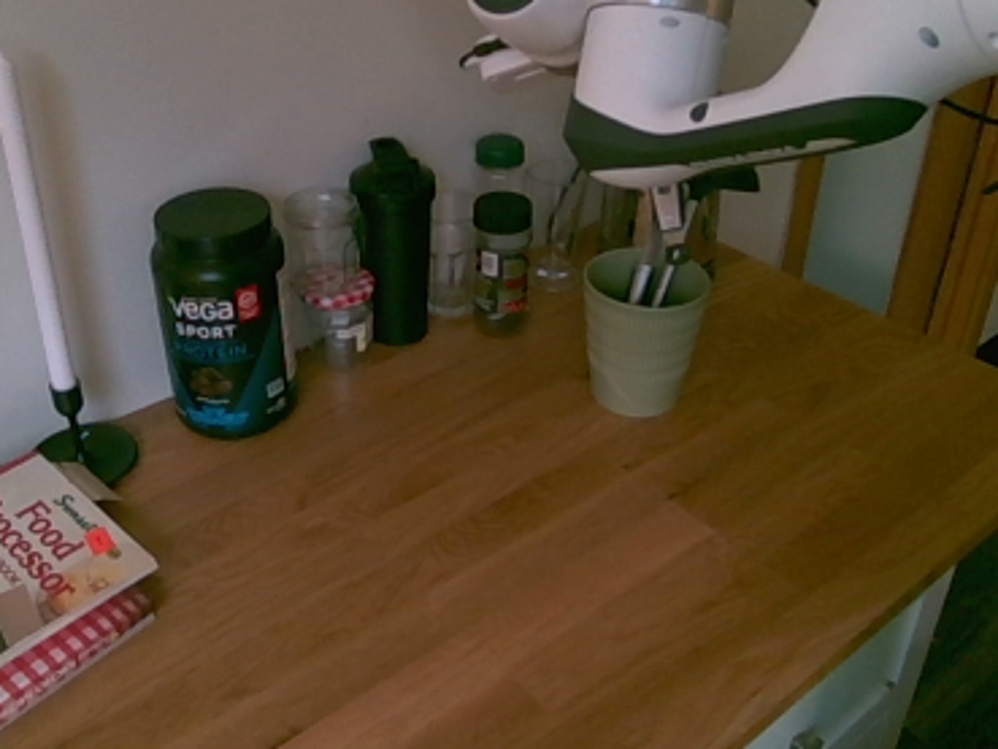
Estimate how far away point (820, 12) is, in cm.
55.8
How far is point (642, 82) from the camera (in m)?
0.695
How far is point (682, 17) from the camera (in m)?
0.690
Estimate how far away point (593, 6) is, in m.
0.716
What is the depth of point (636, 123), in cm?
69.2
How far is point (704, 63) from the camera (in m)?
0.699
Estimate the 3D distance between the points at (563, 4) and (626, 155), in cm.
10.7
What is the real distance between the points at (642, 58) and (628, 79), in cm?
1.6
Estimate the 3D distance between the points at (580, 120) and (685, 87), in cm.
7.1
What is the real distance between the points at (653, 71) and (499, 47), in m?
0.206
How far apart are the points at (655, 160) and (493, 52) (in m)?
0.247
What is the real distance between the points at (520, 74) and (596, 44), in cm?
20.3
